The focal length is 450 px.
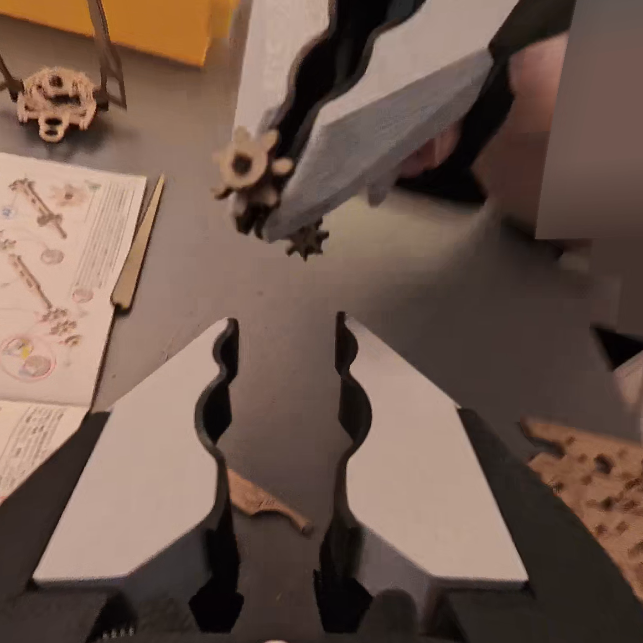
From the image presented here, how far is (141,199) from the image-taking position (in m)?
0.25

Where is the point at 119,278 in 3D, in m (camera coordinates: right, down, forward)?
(-0.098, -0.020, 0.209)

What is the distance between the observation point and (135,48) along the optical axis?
1.179 ft

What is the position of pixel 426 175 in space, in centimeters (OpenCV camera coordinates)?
(7.1, -10.1, 33.1)

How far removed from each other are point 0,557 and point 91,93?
294 mm

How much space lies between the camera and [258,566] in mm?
152

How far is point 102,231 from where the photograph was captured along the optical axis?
0.23m

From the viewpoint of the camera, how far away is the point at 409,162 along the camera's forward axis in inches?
5.92

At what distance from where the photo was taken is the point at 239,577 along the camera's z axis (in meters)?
0.15

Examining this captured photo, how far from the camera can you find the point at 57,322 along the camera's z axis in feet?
0.61

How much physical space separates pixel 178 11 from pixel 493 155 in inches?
9.84

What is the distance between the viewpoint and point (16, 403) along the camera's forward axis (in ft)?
0.52

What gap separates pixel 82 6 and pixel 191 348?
35.6 cm

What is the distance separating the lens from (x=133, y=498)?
0.230 feet

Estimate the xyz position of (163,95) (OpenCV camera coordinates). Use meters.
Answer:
(-0.118, -0.163, 0.334)
